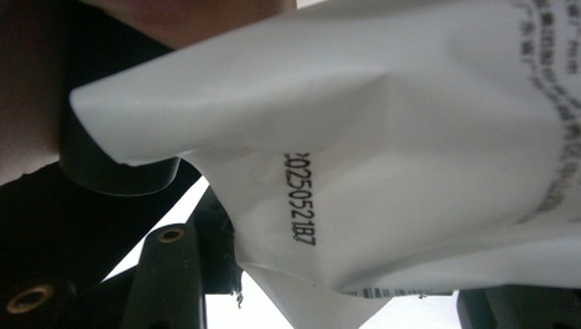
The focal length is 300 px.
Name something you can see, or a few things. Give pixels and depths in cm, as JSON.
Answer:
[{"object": "white printed packet", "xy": [411, 137], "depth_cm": 5.0}]

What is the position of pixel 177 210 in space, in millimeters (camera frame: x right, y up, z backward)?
(-186, -76, -491)

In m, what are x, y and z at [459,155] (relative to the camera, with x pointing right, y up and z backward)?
(0.028, 0.001, -0.050)

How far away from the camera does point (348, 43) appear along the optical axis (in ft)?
0.16

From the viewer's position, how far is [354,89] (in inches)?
1.87

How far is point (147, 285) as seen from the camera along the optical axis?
0.06 metres

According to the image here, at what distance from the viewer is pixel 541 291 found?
0.06m

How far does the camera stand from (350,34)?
0.160 ft

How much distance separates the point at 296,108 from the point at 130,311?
5.0cm

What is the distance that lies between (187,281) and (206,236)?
18mm

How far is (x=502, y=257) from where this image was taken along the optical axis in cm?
5.7

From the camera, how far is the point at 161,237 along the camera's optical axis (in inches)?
3.03

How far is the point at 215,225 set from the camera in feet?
0.27

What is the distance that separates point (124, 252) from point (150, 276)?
1.452 ft

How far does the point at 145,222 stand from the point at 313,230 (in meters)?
0.48
